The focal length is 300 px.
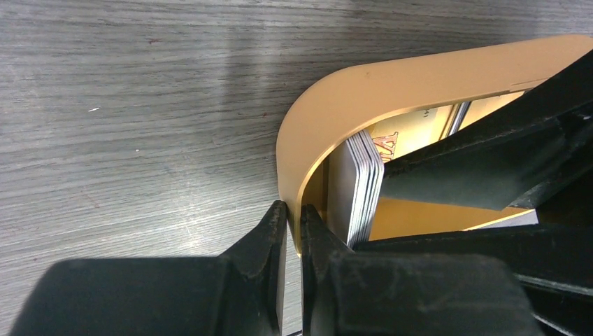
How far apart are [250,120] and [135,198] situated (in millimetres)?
62

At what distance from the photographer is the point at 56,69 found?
3.58 inches

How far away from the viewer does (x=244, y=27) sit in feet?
0.347

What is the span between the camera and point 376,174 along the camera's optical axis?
3.83 inches

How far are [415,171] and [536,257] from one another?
0.050m

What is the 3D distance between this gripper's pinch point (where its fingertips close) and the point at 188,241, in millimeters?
63

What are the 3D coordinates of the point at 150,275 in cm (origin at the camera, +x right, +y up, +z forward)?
(-1.6, -1.1, 3.2)

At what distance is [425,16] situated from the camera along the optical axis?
0.134 metres

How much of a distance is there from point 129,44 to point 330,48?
0.074m

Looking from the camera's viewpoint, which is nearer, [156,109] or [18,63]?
[18,63]

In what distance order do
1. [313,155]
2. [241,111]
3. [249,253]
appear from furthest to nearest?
[241,111] → [313,155] → [249,253]

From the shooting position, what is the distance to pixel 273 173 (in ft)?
0.523

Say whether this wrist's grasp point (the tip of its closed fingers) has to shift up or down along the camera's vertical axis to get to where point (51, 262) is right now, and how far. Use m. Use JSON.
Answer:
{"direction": "down", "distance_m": 0.024}

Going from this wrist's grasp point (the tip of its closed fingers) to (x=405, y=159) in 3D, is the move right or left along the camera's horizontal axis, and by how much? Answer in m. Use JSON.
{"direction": "right", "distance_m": 0.046}

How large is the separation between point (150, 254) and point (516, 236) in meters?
0.162

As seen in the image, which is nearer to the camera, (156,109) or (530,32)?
(156,109)

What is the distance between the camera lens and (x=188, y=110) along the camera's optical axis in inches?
4.61

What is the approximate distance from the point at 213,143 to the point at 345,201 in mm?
63

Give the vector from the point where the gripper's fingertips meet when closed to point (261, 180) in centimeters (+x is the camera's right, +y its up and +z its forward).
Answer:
(-1.6, 1.2, 1.0)

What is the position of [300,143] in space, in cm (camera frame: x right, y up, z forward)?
(0.2, 1.0, 11.4)

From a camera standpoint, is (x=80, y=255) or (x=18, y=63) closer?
(x=18, y=63)

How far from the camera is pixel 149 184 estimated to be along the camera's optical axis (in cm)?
13.2

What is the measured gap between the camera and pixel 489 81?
10.9 centimetres

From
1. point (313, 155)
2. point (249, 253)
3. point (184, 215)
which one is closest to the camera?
point (249, 253)

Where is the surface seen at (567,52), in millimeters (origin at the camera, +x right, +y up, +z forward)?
(110, 47, 121)

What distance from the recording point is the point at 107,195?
12.7 centimetres
